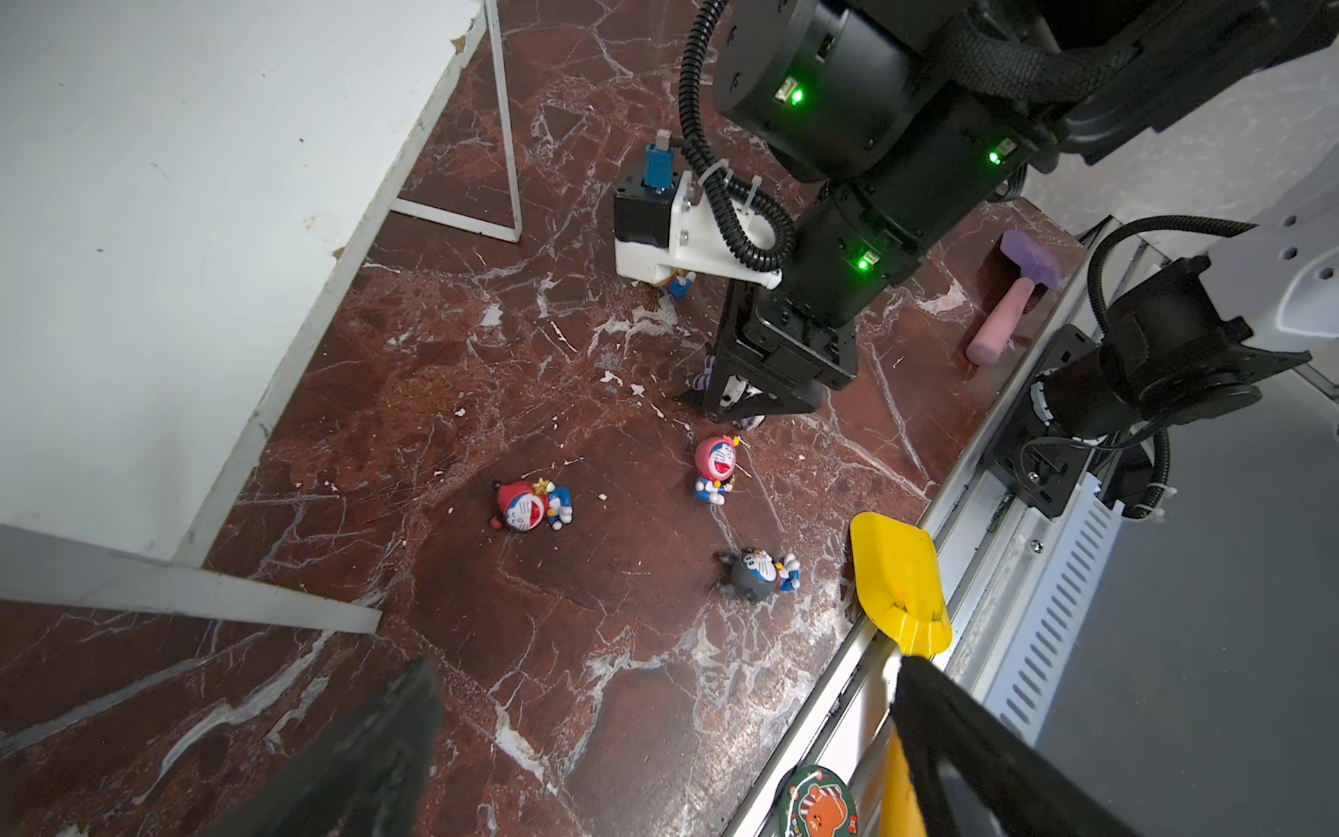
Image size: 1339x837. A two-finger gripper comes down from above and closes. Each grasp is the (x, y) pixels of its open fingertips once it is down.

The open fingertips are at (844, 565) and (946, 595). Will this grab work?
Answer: Yes

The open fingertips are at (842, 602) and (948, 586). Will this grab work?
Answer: Yes

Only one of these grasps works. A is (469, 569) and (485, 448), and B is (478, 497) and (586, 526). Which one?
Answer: B

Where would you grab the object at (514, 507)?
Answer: [[529, 551], [538, 474]]

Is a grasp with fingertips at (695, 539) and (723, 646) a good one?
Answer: No

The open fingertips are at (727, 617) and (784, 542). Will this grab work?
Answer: Yes

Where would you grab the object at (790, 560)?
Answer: [[755, 541], [755, 625]]

